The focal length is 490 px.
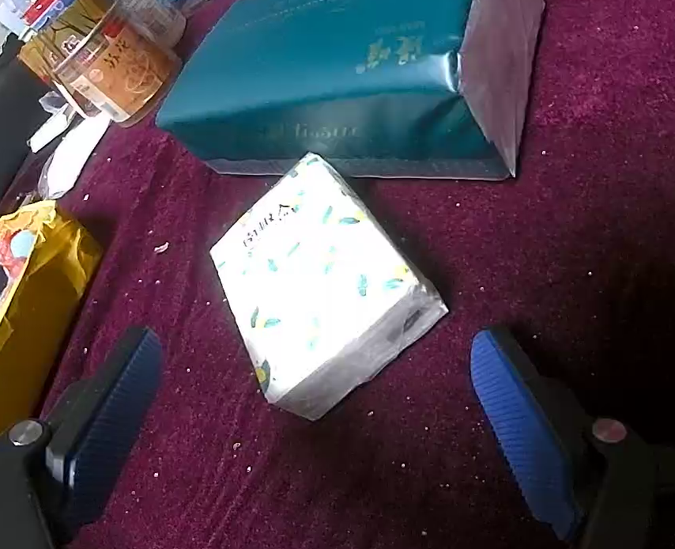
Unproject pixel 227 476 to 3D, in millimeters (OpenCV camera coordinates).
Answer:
(-36, 69, 152)

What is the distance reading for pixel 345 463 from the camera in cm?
13.3

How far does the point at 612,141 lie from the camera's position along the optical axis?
0.413 feet

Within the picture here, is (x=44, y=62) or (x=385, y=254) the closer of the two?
(x=385, y=254)

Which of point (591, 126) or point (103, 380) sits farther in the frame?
point (591, 126)

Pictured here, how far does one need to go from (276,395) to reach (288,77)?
96 millimetres

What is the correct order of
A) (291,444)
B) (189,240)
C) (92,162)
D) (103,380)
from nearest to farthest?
(103,380) → (291,444) → (189,240) → (92,162)

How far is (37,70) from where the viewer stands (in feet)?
1.305

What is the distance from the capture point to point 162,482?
16.6cm

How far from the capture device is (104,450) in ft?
0.270

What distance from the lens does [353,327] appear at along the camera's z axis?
0.124m

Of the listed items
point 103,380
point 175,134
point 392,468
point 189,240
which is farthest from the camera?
point 189,240

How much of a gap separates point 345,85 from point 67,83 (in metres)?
0.320

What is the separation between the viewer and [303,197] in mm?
157

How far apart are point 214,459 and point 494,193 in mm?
128

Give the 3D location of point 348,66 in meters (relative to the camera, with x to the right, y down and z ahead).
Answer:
(0.003, -0.059, 0.129)

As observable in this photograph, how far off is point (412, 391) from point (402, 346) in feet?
0.042

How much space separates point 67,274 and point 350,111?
21.3 centimetres

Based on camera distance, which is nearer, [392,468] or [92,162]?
[392,468]

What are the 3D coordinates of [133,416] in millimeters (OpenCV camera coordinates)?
(-44, 32, 97)

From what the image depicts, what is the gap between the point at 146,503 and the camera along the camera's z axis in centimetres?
16.5

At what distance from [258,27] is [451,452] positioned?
16.6cm

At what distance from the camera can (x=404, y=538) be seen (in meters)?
0.112
